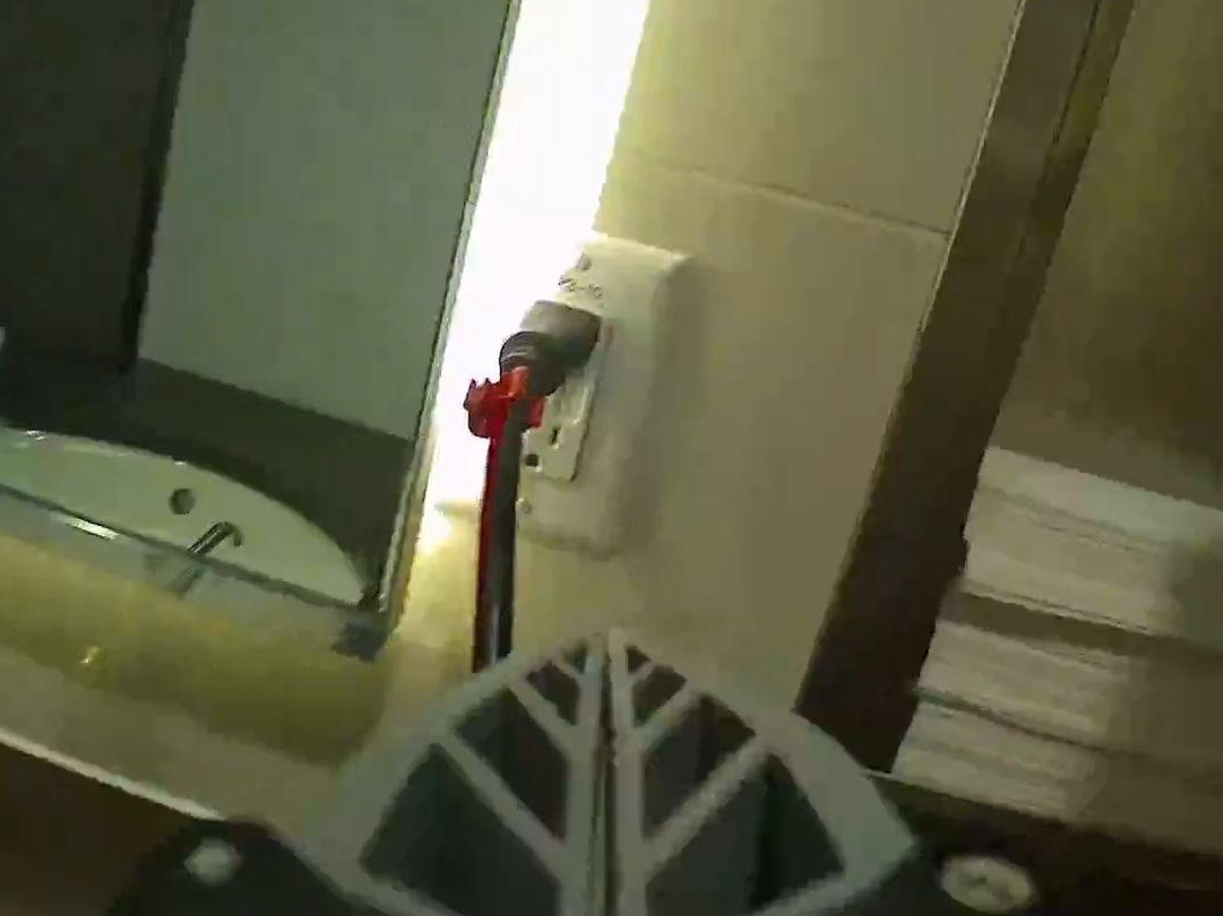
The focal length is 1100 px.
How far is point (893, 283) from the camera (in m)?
0.383
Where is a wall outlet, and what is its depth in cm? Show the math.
Location: (583, 451)
Edge pixels: (564, 545), (622, 241)
Span in the image = √((622 − 564)² + (545 − 241)²) = 309 px
Physical span ≈ 11.8 cm
Distance from the camera = focal length × physical span ÷ span in the image = 1100 × 11.8 ÷ 309 = 42.0 cm
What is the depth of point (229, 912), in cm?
7.4
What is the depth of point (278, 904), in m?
0.075
